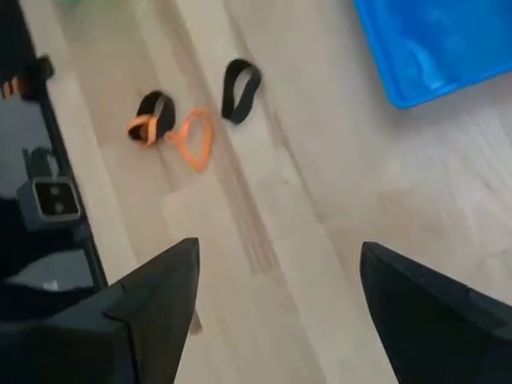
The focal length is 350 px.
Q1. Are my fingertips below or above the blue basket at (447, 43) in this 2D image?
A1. below

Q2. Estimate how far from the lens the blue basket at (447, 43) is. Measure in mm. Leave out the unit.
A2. 246

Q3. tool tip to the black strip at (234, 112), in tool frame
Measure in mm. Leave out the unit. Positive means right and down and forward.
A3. (-25, -18, +203)

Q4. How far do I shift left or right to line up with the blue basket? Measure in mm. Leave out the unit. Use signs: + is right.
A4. +130

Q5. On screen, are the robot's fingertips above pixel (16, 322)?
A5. yes

